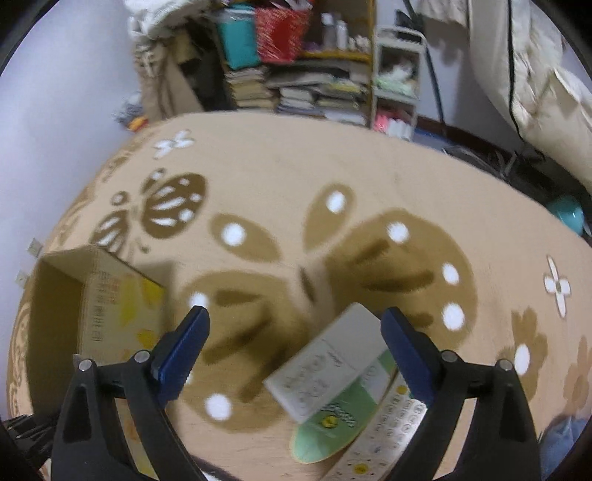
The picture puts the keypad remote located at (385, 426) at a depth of 5.1 inches.
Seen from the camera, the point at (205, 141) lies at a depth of 14.0 inches.
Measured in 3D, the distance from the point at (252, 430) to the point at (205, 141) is 16.7 inches.
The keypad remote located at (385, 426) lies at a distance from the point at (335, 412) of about 1.7 inches.
